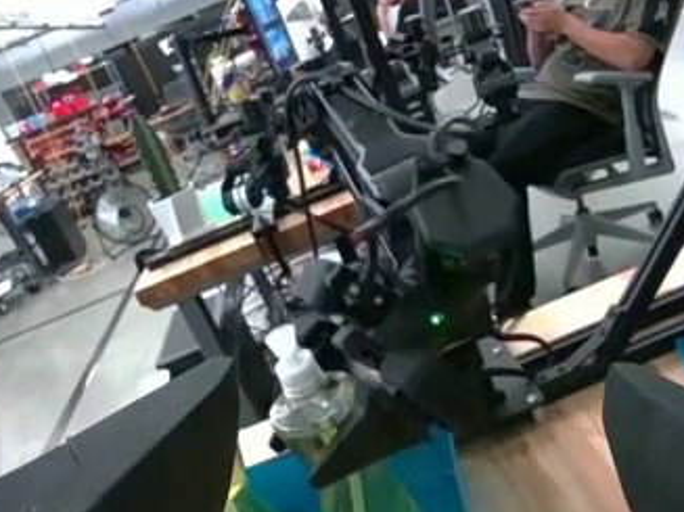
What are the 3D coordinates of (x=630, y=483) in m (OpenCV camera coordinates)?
(0.042, 0.033, 0.095)

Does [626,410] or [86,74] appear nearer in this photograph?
[626,410]

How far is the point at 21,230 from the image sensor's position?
5.40m

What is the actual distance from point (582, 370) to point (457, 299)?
30.1 cm

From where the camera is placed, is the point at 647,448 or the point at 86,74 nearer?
the point at 647,448

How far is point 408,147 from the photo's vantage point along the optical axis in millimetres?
543

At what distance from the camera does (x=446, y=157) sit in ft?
1.49

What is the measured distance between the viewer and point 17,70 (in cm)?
530.2

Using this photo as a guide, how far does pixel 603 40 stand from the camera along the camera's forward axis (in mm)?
2070

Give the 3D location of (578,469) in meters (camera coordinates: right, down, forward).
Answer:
(0.211, 0.191, 0.588)

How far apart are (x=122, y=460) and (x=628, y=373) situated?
7.1cm

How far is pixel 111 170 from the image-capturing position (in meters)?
5.42

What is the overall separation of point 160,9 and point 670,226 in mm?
5228

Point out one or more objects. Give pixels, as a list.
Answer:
- seated person (593, 24)

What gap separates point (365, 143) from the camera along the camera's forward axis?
569mm

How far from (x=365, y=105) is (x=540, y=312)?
1.263 feet

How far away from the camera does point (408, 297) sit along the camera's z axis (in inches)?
17.75

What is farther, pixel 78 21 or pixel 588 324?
pixel 78 21
